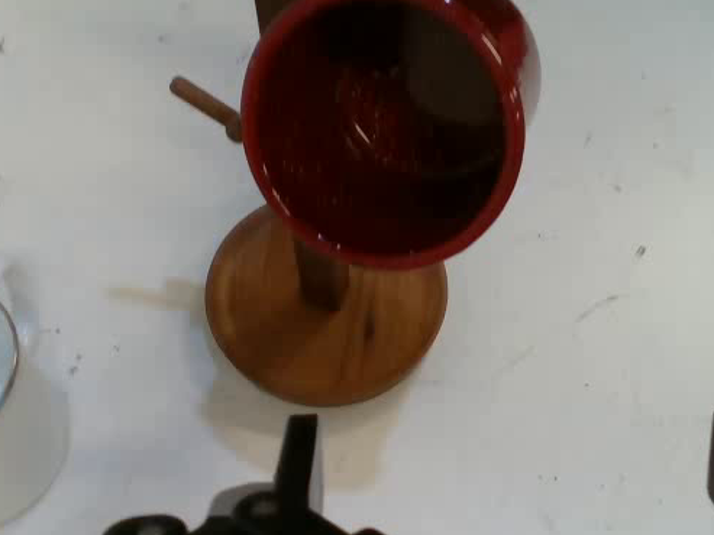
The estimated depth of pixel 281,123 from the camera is 12.8 inches.
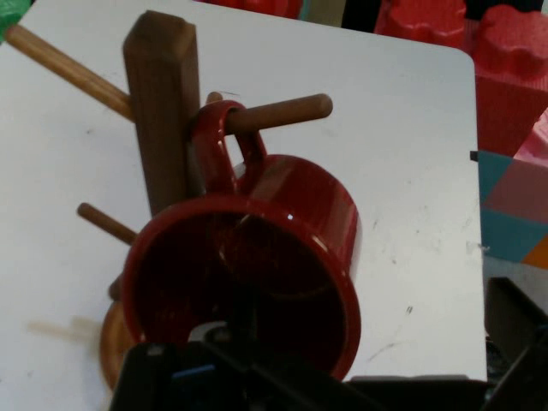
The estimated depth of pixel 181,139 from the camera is 8.5 inches.
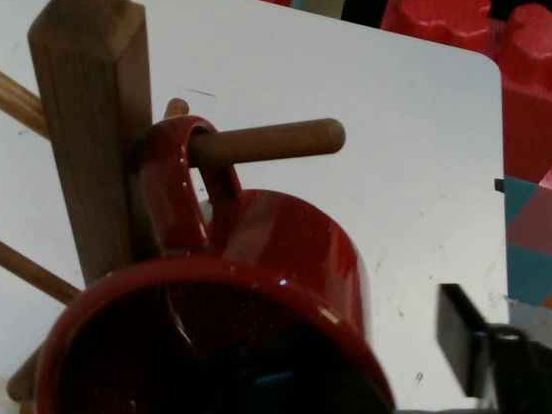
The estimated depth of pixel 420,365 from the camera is 17.5 inches.
